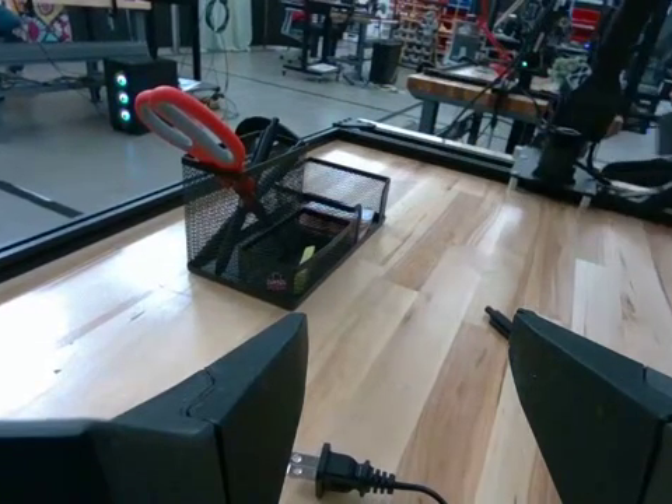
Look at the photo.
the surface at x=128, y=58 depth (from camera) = 121.7 inches
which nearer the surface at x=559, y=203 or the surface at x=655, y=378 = The surface at x=655, y=378
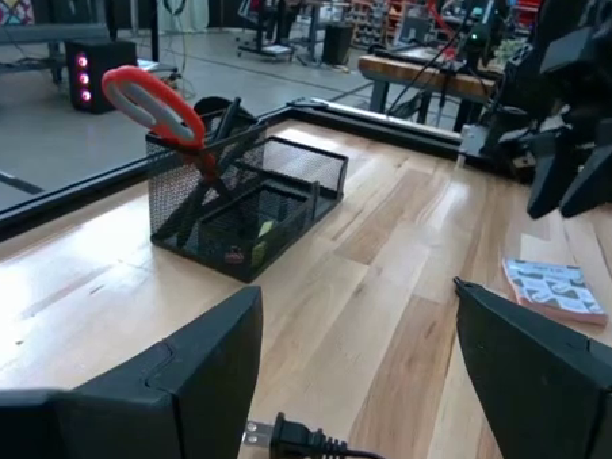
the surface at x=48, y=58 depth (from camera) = 130.0 inches
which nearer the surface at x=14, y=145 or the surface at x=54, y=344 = The surface at x=54, y=344
